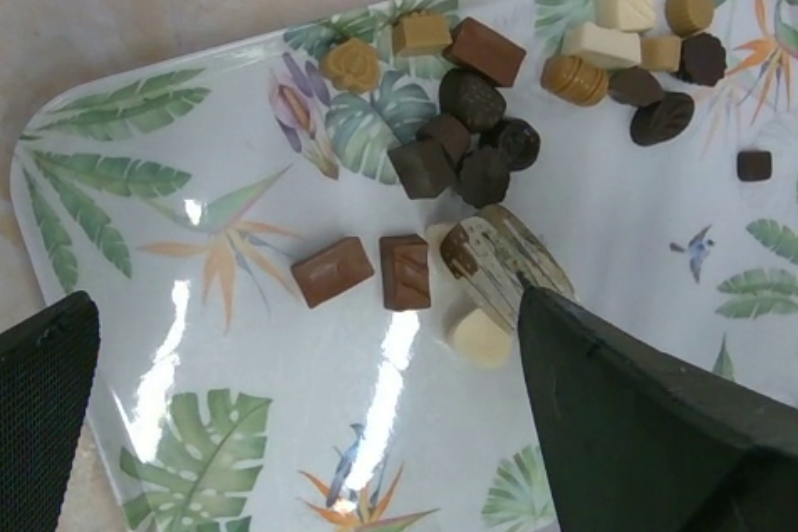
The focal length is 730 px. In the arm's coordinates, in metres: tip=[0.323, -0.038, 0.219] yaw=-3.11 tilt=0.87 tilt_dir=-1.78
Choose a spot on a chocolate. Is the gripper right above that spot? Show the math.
Chocolate: pixel (334, 271)
Going straight down, the gripper lands at: (194, 243)
Gap right in the image ≈ 0.062 m
Gap up in the image ≈ -0.012 m
Image right, in the arm's axes = (cos(yaw), sin(yaw)) = (cos(-3.11), sin(-3.11)) = (-1.000, -0.032)
Image up, in the arm's axes = (-sin(yaw), cos(yaw)) = (0.032, -1.000)
Move = gap right · image right + gap up · image up = 0.062 · (-1.000, -0.032) + (-0.012) · (0.032, -1.000) = (-0.062, 0.010) m
Target = tip + move = (0.323, -0.038) + (-0.062, 0.010) = (0.261, -0.028) m
Distance to move = √((-0.062)² + 0.010²) = 0.063 m
Lined up (within 0.02 m)? 0.063 ≥ 0.02, so no
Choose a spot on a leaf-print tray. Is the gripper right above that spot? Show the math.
Leaf-print tray: pixel (324, 464)
Going straight down, the gripper lands at: (194, 243)
Gap right in the image ≈ 0.064 m
Gap up in the image ≈ -0.112 m
Image right, in the arm's axes = (cos(yaw), sin(yaw)) = (cos(-3.11), sin(-3.11)) = (-1.000, -0.032)
Image up, in the arm's axes = (-sin(yaw), cos(yaw)) = (0.032, -1.000)
Move = gap right · image right + gap up · image up = 0.064 · (-1.000, -0.032) + (-0.112) · (0.032, -1.000) = (-0.068, 0.110) m
Target = tip + move = (0.323, -0.038) + (-0.068, 0.110) = (0.255, 0.072) m
Distance to move = √((-0.068)² + 0.110²) = 0.129 m
Lined up (within 0.02 m)? 0.129 ≥ 0.02, so no
